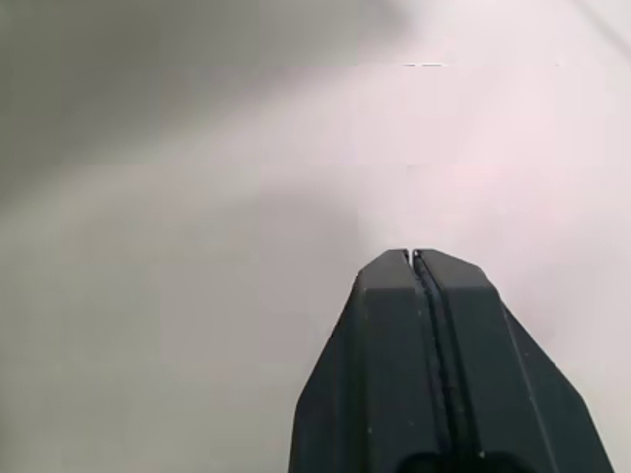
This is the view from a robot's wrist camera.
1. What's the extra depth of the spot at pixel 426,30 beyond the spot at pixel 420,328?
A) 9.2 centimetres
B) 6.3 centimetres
A)
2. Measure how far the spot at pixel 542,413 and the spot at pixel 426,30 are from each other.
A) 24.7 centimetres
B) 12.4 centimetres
B)
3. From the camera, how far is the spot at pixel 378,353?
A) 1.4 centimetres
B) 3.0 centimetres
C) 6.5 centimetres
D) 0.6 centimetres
C)
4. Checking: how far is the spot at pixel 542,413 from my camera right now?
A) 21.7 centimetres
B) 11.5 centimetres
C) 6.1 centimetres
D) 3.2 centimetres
C)
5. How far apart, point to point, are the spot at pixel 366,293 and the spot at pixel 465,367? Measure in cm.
1.5 centimetres
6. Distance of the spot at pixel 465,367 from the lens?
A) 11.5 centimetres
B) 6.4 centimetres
B)
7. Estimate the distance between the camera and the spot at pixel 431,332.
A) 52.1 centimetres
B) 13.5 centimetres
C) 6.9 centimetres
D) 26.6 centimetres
C)
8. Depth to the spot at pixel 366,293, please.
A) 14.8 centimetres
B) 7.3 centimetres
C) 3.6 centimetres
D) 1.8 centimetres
B)
